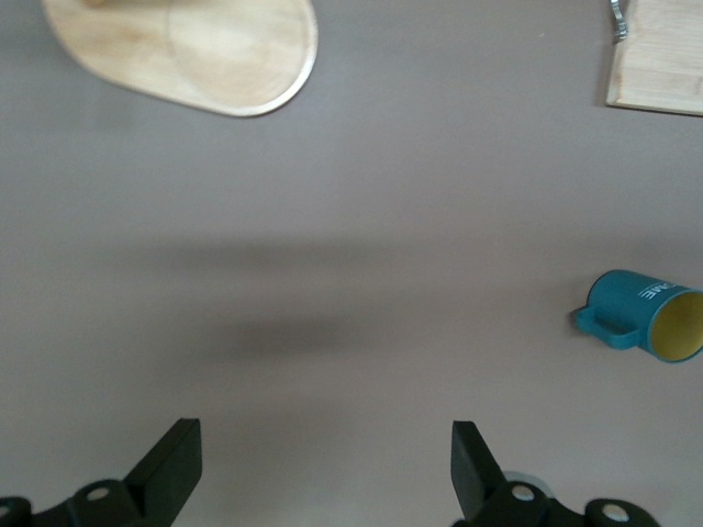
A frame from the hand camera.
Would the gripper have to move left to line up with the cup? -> No.
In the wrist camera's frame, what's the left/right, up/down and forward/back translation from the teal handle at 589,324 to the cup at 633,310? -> 2.6 centimeters to the right, then 2.0 centimeters up, then 3.8 centimeters back.
